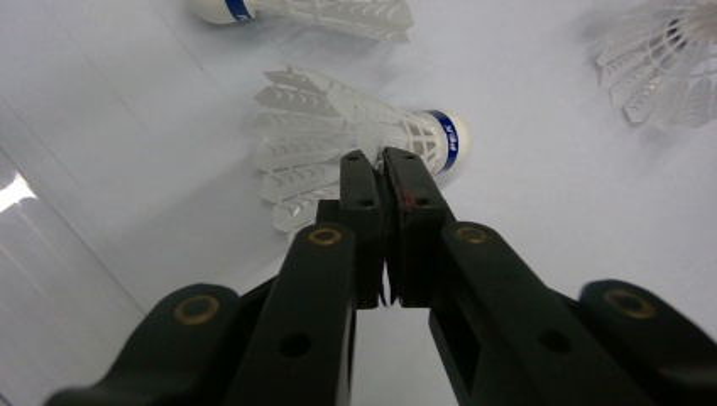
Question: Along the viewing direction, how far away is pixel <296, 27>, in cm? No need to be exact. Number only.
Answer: 15

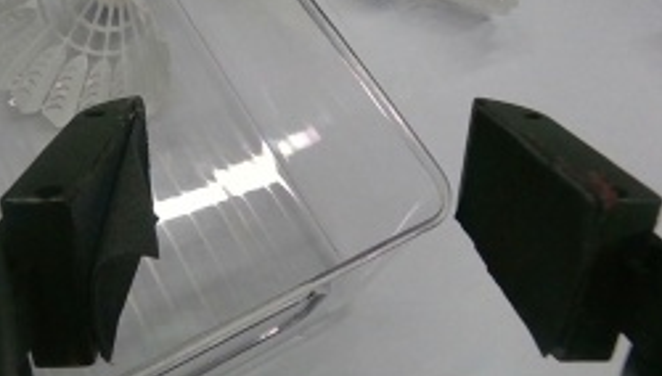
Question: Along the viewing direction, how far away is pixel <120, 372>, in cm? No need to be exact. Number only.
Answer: 17

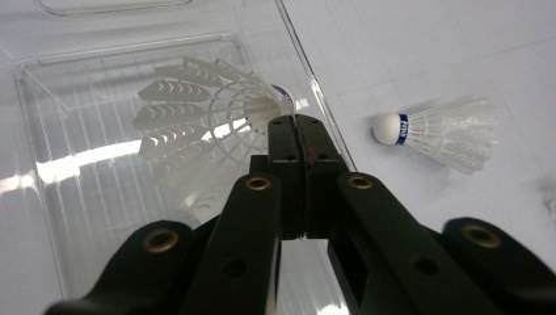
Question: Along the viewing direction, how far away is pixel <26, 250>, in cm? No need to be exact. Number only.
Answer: 16

